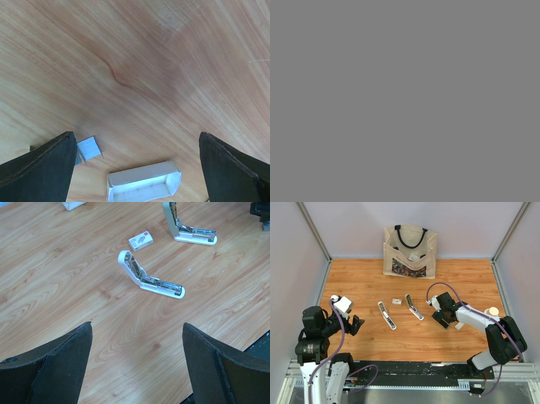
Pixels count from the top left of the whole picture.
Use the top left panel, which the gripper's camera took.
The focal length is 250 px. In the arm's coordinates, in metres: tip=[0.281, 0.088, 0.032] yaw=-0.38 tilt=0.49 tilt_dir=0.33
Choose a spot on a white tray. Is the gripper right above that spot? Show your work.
White tray: pixel (143, 185)
Going straight down, the gripper lands at: (119, 120)
Error right in the picture ≈ 0.014 m
Error up in the picture ≈ -0.063 m
Picture right, in the arm's axes = (cos(yaw), sin(yaw)) = (cos(-0.38), sin(-0.38)) = (0.929, -0.371)
Picture up, in the arm's axes = (-sin(yaw), cos(yaw)) = (0.371, 0.929)
Move = error right × picture right + error up × picture up = 0.014 × (0.929, -0.371) + (-0.063) × (0.371, 0.929) = (-0.010, -0.064) m
New position = tip + move = (0.281, 0.088) + (-0.010, -0.064) = (0.271, 0.024) m
Distance to move = √((-0.010)² + (-0.064)²) = 0.065 m
Lined up (within 0.02 m)? 0.065 ≥ 0.02, so no
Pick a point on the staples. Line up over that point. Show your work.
Staples: pixel (89, 148)
Going straight down, the gripper lands at: (119, 120)
Error right in the picture ≈ -0.023 m
Error up in the picture ≈ -0.016 m
Picture right, in the arm's axes = (cos(yaw), sin(yaw)) = (cos(-0.38), sin(-0.38)) = (0.929, -0.371)
Picture up, in the arm's axes = (-sin(yaw), cos(yaw)) = (0.371, 0.929)
Move = error right × picture right + error up × picture up = -0.023 × (0.929, -0.371) + (-0.016) × (0.371, 0.929) = (-0.027, -0.006) m
New position = tip + move = (0.281, 0.088) + (-0.027, -0.006) = (0.254, 0.082) m
Distance to move = √((-0.027)² + (-0.006)²) = 0.028 m
Already lined up (within 0.02 m)? 0.028 ≥ 0.02, so no
